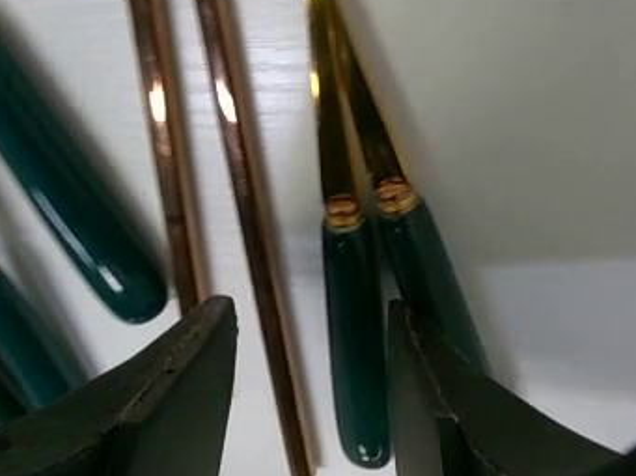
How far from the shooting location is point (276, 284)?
0.166 meters

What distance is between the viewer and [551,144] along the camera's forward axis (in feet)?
0.423

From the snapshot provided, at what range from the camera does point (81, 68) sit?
14.6cm

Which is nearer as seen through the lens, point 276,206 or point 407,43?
point 407,43

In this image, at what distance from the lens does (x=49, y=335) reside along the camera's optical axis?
0.650ft

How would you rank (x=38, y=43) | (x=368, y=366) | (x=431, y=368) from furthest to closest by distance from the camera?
1. (x=368, y=366)
2. (x=38, y=43)
3. (x=431, y=368)

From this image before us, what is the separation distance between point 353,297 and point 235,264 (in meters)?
0.030

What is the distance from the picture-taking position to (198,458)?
0.114 meters

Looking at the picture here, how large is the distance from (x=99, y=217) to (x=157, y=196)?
1.3 cm

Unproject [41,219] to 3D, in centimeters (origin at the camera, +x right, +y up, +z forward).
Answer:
(-6.0, 0.4, 16.0)

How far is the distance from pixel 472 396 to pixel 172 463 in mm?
40

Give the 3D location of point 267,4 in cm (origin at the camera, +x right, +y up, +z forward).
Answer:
(-0.9, 4.1, 12.6)

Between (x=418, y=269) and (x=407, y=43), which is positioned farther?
(x=418, y=269)

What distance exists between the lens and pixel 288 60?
132mm

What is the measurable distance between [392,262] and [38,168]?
76 mm

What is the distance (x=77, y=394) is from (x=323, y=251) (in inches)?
2.60

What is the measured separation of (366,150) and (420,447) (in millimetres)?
61

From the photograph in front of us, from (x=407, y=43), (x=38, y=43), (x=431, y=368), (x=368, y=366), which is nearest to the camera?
(x=431, y=368)

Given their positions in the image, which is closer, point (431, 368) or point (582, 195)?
point (431, 368)

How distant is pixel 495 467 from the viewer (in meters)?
0.066

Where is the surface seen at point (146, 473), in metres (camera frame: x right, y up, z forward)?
(-0.020, -0.027, 0.085)

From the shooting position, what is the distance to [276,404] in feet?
0.629

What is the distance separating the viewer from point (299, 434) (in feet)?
0.648
